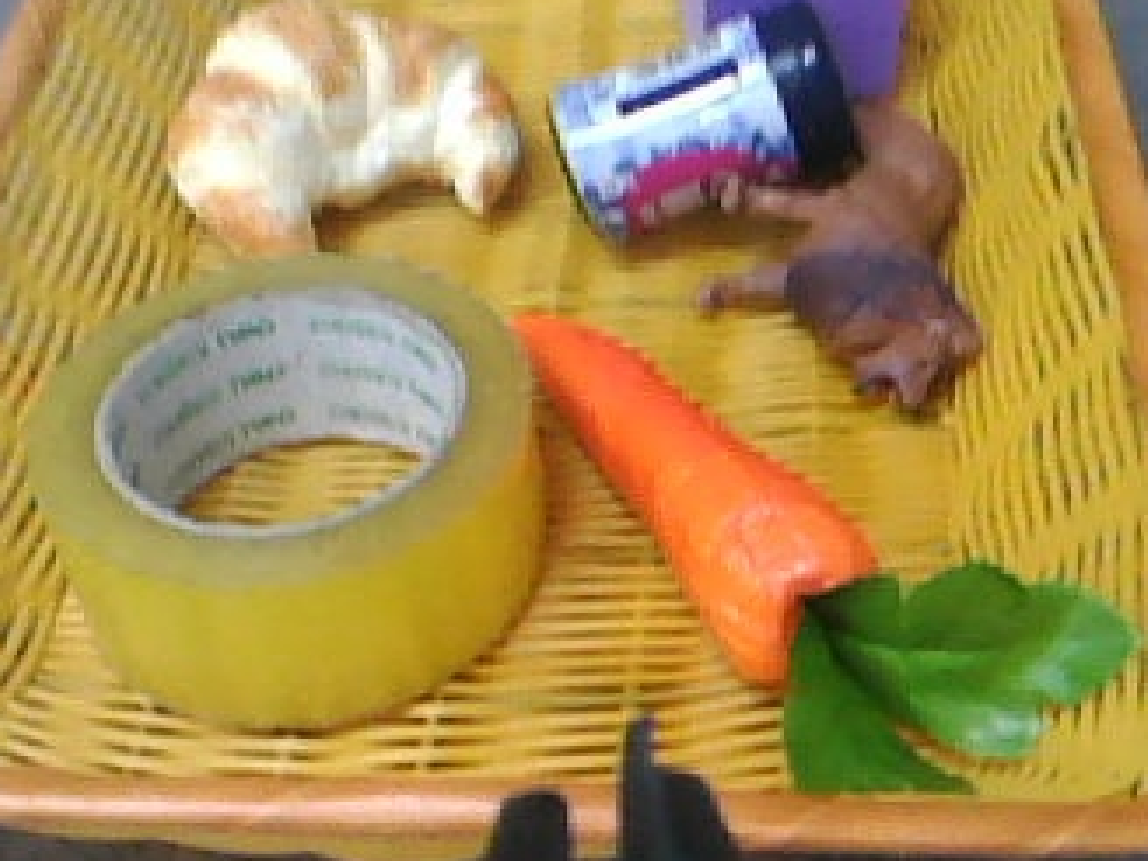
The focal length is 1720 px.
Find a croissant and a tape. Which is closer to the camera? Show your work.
Croissant: at (327, 103), depth: about 48.0 cm
Tape: at (334, 617), depth: about 35.1 cm
Comparison: 35.1 < 48.0
Closer to the camera: tape
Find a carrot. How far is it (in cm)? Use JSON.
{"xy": [754, 537], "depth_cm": 36.6}
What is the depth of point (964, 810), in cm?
29.9
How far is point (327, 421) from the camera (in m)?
0.43
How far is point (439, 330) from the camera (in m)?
0.40
